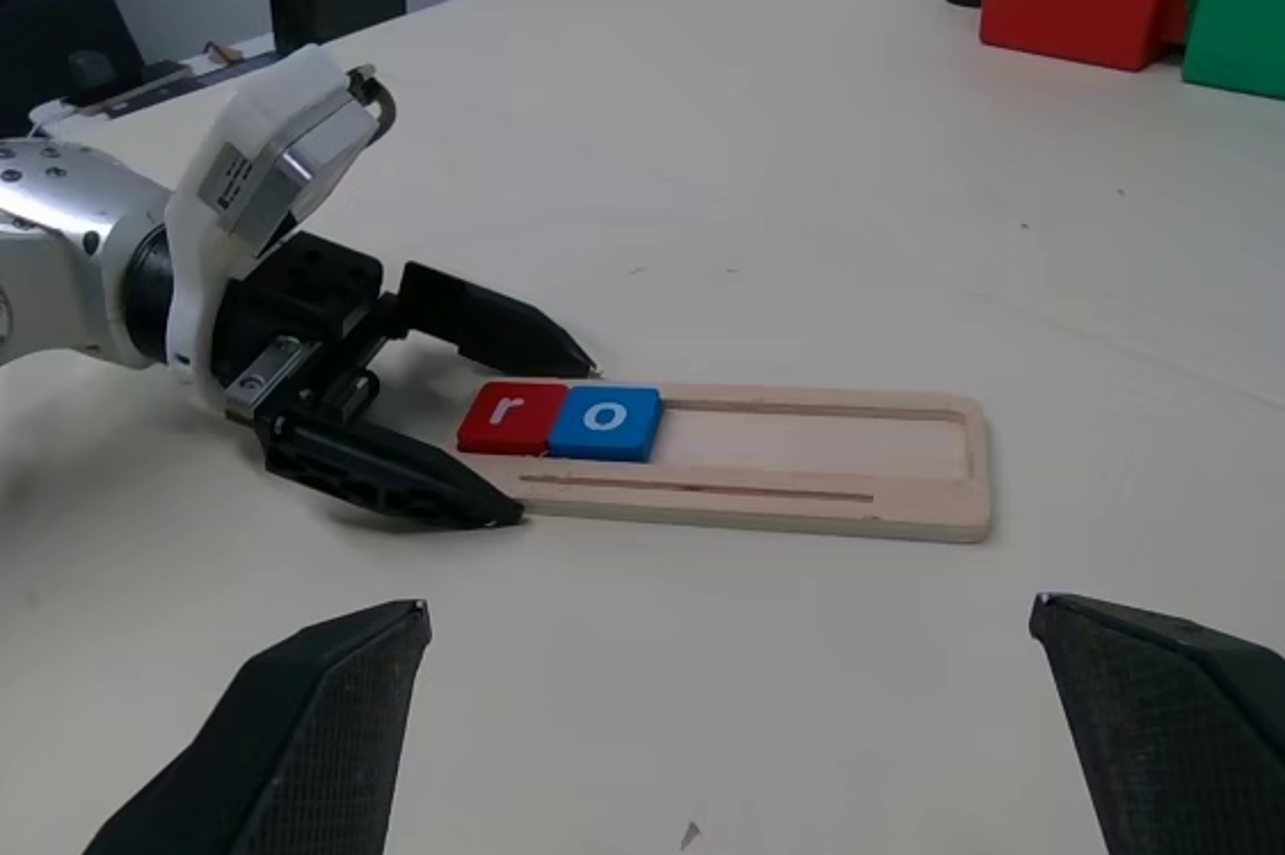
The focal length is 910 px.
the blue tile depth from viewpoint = 0.282 metres.
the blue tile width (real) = 0.032 metres.
